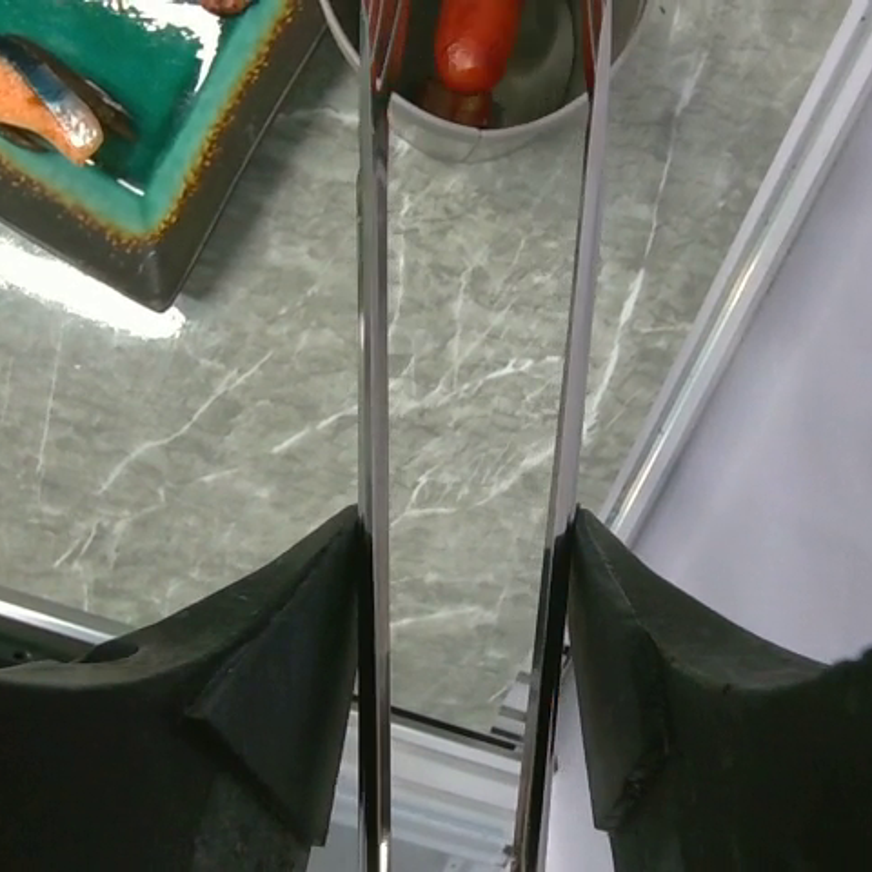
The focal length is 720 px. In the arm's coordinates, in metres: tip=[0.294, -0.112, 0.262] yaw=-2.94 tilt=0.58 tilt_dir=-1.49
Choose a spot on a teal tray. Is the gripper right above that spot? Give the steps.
Teal tray: pixel (200, 80)
Where the gripper would land: (453, 329)
Error right in the image ≈ -0.116 m
Error up in the image ≈ 0.122 m
Image right, in the arm's axes = (cos(yaw), sin(yaw)) = (cos(-2.94), sin(-2.94)) = (-0.980, -0.200)
Image up, in the arm's axes = (-sin(yaw), cos(yaw)) = (0.200, -0.980)
Move = error right * image right + error up * image up = -0.116 * (-0.980, -0.200) + 0.122 * (0.200, -0.980) = (0.138, -0.096) m
New position = tip + move = (0.294, -0.112) + (0.138, -0.096) = (0.432, -0.208) m
Length of the move = sqrt(0.138^2 + (-0.096)^2) = 0.168 m
Lined up (within 0.02 m)? 0.168 >= 0.02, so no
